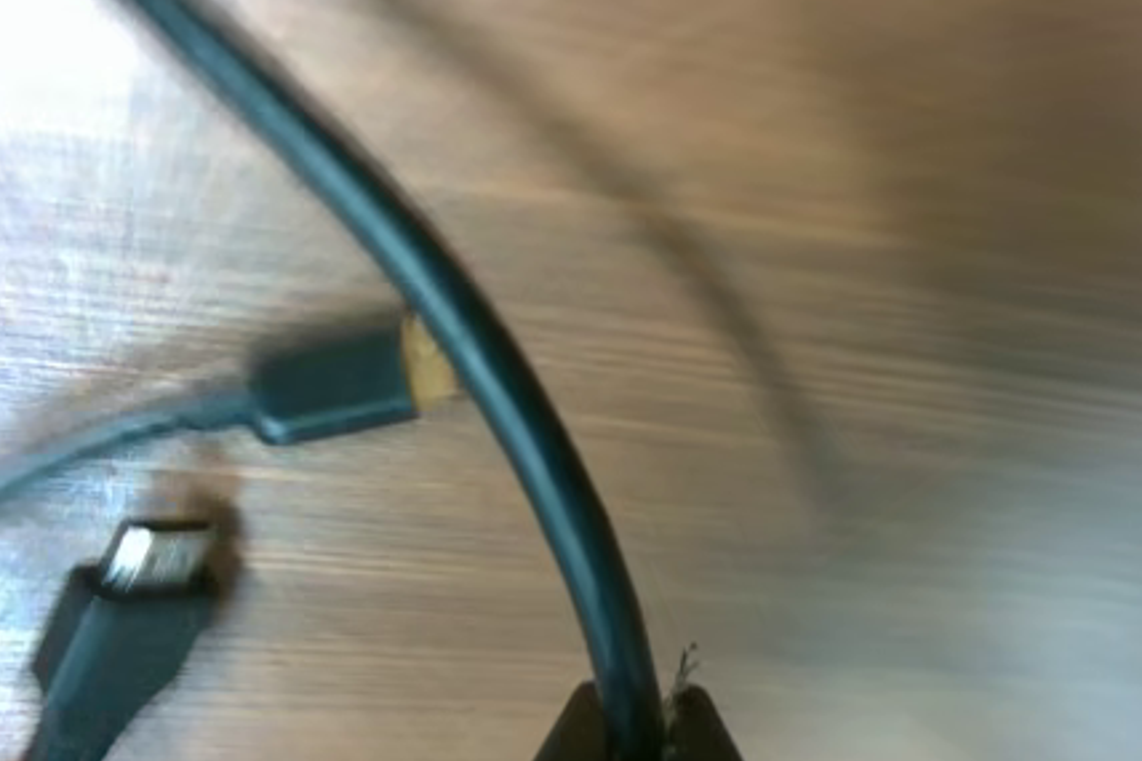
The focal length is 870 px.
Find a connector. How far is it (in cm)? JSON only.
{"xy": [132, 612], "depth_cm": 15.0}
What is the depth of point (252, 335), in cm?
14.1
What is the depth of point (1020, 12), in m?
0.140
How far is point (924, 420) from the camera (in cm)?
16.6
